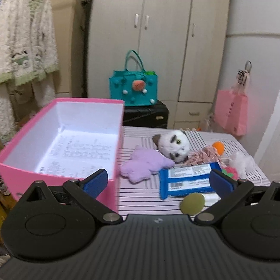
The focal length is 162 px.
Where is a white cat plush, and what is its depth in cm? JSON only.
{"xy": [174, 145], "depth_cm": 35.8}
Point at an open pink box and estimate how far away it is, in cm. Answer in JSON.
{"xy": [58, 138], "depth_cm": 39.7}
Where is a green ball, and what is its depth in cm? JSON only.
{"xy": [193, 203], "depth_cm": 25.6}
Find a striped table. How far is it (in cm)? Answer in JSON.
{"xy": [134, 200], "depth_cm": 27.8}
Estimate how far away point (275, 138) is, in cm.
81.7
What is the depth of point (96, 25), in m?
0.828
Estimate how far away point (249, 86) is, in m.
0.909
